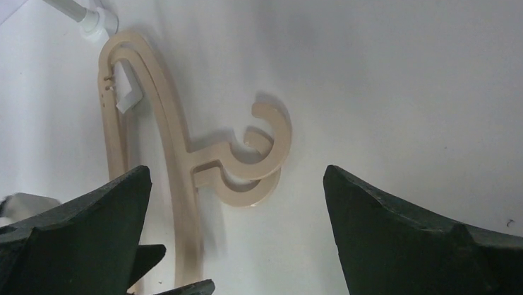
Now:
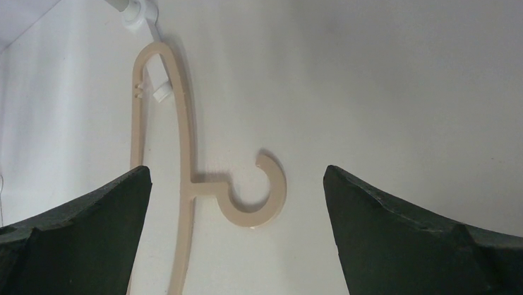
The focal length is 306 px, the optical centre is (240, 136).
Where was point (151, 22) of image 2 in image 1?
[111, 32]
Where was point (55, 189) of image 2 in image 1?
hidden
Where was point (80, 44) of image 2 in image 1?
[37, 58]
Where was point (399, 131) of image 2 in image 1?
[359, 125]
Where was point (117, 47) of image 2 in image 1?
[77, 59]
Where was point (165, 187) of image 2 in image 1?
hidden
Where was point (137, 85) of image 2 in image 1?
[101, 97]
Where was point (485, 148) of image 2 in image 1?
[437, 136]
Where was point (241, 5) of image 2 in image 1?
[201, 11]
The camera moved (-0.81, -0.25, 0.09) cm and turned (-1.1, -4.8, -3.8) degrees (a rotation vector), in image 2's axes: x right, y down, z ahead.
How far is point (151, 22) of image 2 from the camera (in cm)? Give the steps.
Match in image 1: (111, 32)
Lens distortion: small
With the camera's turn undone = (111, 32) rotated by (1.1, 4.8, 3.8) degrees = (147, 21)
Parallax in x = 147 - 151 = -4 px, too small to triangulate
Depth ~ 47.9 cm
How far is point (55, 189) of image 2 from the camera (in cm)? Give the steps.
Match in image 1: hidden, so can't triangulate
Depth ~ 52.4 cm
